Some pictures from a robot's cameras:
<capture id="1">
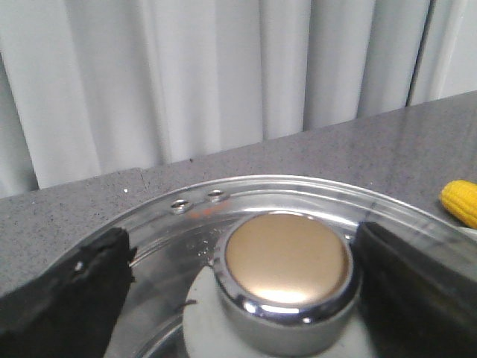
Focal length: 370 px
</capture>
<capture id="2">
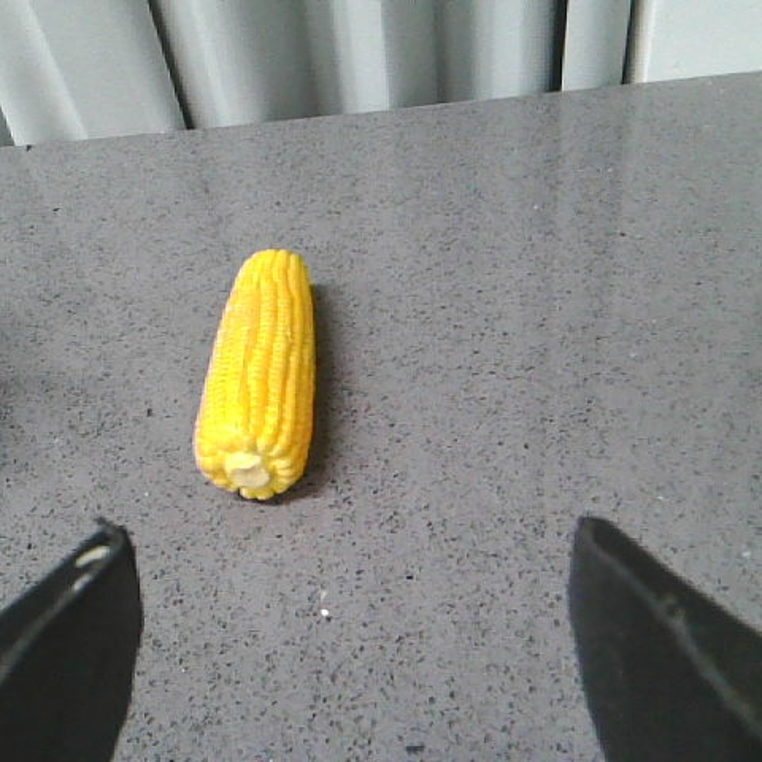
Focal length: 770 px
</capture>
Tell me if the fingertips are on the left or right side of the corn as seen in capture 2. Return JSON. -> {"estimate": "right"}
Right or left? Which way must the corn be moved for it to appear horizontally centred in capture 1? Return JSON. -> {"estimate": "left"}
